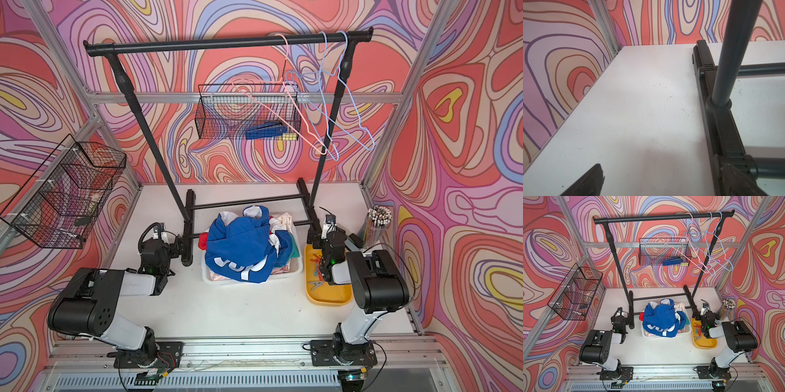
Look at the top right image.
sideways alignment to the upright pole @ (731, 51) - 6.3 cm to the right
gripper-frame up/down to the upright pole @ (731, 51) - 7.6 cm up
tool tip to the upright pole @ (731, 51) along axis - 5.5 cm
